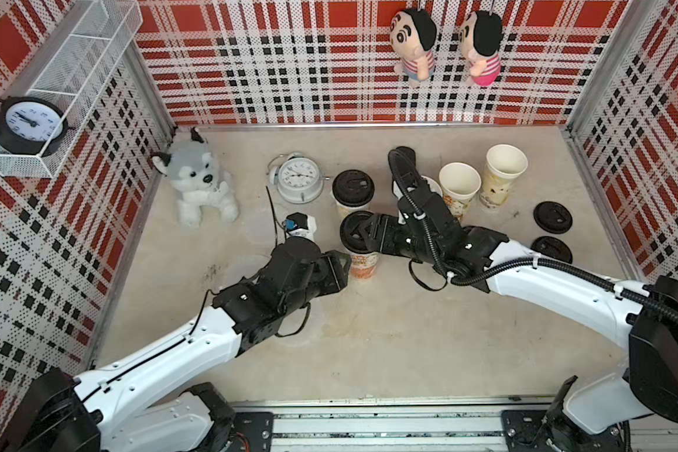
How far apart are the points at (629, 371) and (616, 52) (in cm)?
85.4
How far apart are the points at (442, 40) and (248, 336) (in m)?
0.83
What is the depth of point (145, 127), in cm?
116.8
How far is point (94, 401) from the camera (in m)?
0.43
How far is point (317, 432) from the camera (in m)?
0.76
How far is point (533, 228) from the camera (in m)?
1.03
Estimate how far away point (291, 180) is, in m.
1.07
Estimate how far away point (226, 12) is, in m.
1.00
